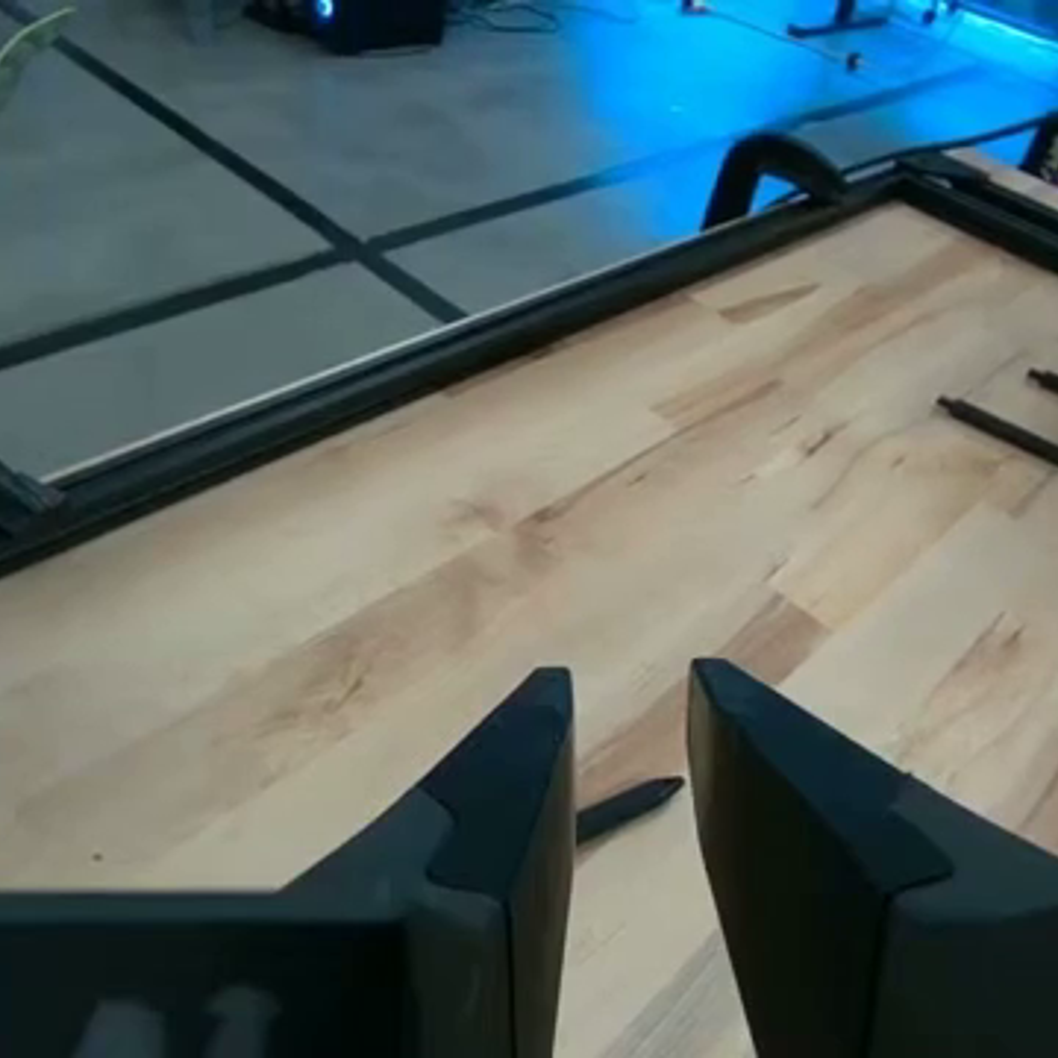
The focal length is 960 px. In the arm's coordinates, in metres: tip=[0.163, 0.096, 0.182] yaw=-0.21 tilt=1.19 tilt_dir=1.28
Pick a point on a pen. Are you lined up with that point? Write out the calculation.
Pen: pixel (624, 803)
Where the gripper would land, going straight down: below the picture
Offset right in the picture ≈ 0.056 m
Offset up in the picture ≈ 0.114 m
Picture right, in the arm's axes = (cos(yaw), sin(yaw)) = (cos(-0.21), sin(-0.21)) = (0.978, -0.208)
Picture up, in the arm's axes = (-sin(yaw), cos(yaw)) = (0.208, 0.978)
Move = offset right × picture right + offset up × picture up = 0.056 × (0.978, -0.208) + 0.114 × (0.208, 0.978) = (0.078, 0.100) m
Goal = tip + move = (0.163, 0.096) + (0.078, 0.100) = (0.241, 0.196) m
Distance to move = √(0.078² + 0.100²) = 0.127 m
Lined up (within 0.02 m)? 0.127 ≥ 0.02, so no
